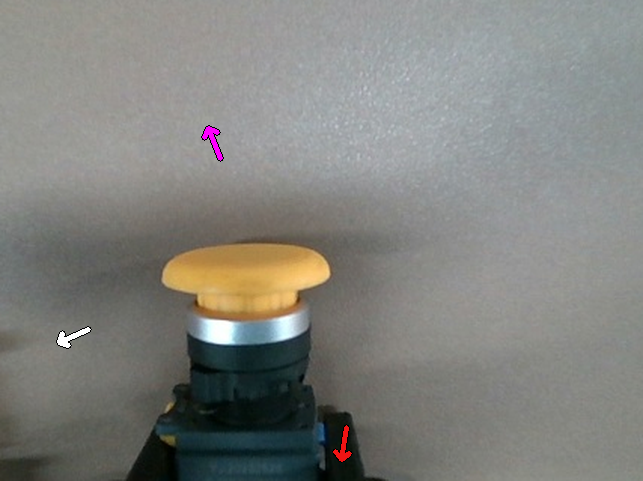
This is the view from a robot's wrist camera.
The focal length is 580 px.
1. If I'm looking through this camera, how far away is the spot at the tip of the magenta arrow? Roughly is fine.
153 mm
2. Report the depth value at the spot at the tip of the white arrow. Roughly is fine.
157 mm
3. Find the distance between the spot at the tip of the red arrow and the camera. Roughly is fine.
133 mm
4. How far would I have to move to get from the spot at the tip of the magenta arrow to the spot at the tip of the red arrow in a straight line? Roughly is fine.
89 mm
